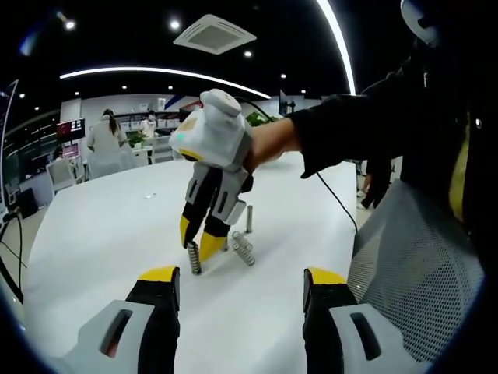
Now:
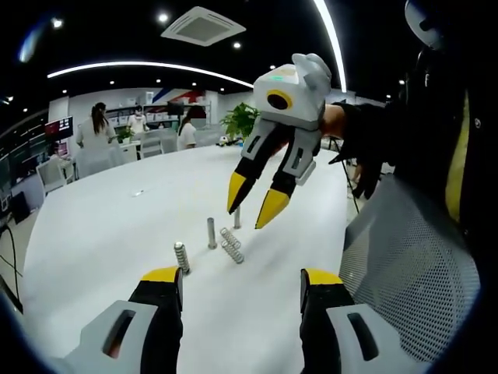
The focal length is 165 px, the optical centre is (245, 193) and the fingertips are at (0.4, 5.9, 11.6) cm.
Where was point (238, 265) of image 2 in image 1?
[249, 267]
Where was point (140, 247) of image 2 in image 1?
[149, 247]
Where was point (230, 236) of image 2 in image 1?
[242, 239]
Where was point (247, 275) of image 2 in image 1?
[257, 277]
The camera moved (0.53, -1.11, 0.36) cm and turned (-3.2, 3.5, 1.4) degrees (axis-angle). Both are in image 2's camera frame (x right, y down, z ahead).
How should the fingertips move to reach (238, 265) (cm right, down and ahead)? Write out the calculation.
Match in image 1: (249, 267)
Lens distortion: small
Without the rotation = (249, 267) rotated by (3.2, -3.5, -1.4) degrees = (241, 256)
Shift in y = 256 - 265 = -9 px, too small to triangulate
Depth ≈ 24.4 cm
Right of the camera ≈ -1.1 cm
Down from the camera ≈ 11.3 cm
Offset = (right, down, depth) - fingertips = (-1.1, 11.3, 24.4) - (0.4, 5.9, 11.6) = (-1.5, 5.4, 12.8) cm
If I closed now, would that point be between the fingertips? no
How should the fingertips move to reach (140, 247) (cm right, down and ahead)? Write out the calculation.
Match in image 1: (149, 247)
Lens distortion: too large to triangulate
Depth ≈ 25.4 cm
Right of the camera ≈ -19.8 cm
Down from the camera ≈ 10.1 cm
Offset = (right, down, depth) - fingertips = (-19.8, 10.1, 25.4) - (0.4, 5.9, 11.6) = (-20.2, 4.2, 13.8) cm
If I closed now, would that point be between the fingertips? no
